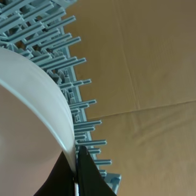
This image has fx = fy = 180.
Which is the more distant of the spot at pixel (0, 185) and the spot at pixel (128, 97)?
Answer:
I think the spot at pixel (128, 97).
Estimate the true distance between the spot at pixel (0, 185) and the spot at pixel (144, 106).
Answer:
~461 mm
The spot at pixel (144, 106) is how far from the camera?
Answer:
The depth is 537 mm.
